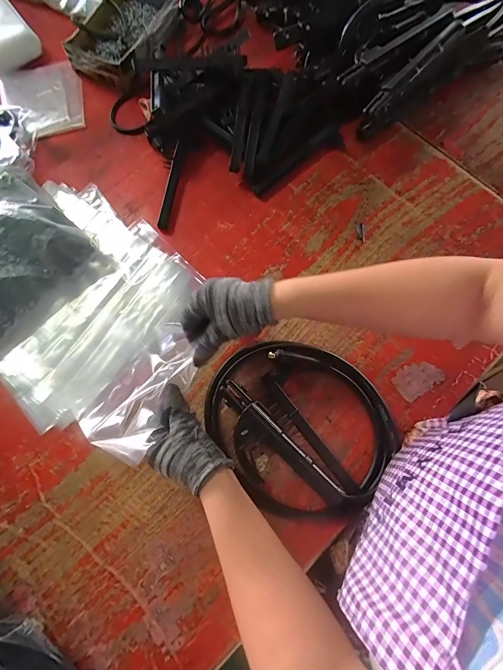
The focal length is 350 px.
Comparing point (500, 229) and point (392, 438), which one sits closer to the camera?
point (392, 438)

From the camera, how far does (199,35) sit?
64.1 cm

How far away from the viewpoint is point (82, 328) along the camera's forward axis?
494mm

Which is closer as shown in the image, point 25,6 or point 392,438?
point 392,438

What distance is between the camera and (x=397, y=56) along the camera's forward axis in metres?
0.519

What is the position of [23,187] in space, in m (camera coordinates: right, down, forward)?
(-0.348, -0.225, 0.525)

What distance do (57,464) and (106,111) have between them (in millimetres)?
585

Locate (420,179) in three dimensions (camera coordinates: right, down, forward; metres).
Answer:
(0.270, -0.249, 0.557)

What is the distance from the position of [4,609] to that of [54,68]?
2.817 ft

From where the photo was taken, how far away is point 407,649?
0.209 meters

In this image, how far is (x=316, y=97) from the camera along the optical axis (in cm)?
56.8

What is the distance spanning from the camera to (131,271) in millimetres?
515

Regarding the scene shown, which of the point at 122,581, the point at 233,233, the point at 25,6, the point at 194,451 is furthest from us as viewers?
the point at 25,6

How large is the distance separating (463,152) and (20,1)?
0.878 meters

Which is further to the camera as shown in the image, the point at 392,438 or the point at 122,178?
the point at 122,178

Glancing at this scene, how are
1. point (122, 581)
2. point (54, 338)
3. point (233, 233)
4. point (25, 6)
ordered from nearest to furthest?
point (122, 581)
point (54, 338)
point (233, 233)
point (25, 6)

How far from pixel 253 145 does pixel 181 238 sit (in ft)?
0.634

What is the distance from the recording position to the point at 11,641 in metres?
0.361

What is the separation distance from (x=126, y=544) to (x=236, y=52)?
2.468ft

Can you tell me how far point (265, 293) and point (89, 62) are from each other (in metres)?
0.562

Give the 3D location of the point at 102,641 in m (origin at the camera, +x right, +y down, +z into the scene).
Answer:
(-0.173, 0.357, 0.400)

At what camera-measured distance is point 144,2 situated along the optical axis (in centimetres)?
65.3

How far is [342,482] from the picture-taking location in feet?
1.416
